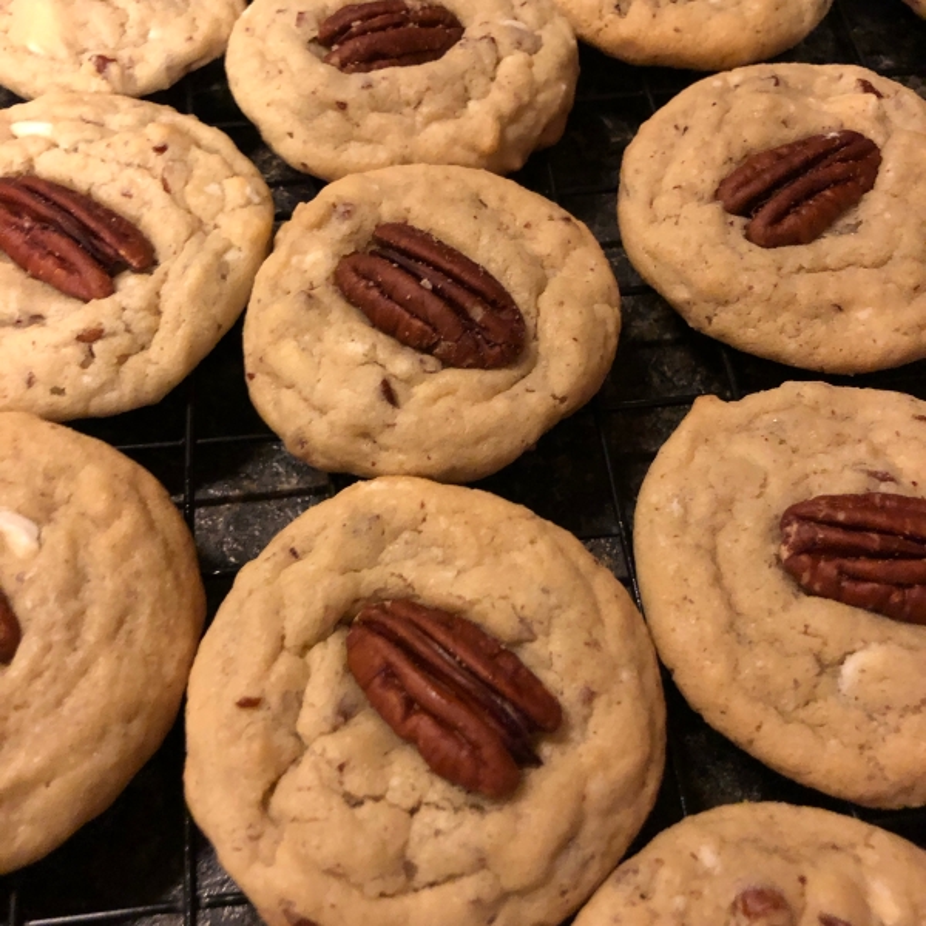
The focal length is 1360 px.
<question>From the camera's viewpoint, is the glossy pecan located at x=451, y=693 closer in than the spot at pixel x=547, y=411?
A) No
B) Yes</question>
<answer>B) Yes</answer>
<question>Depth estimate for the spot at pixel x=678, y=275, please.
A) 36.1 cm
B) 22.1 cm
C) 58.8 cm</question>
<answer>B) 22.1 cm</answer>
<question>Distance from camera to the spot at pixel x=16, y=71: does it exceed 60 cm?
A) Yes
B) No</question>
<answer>B) No</answer>
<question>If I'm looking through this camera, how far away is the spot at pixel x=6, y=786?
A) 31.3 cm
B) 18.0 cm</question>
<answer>B) 18.0 cm</answer>
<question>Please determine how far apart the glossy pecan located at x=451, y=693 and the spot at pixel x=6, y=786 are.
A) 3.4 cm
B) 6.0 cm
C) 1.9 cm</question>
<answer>B) 6.0 cm</answer>
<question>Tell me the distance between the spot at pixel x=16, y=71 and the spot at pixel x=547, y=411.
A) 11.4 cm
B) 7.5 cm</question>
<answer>A) 11.4 cm</answer>
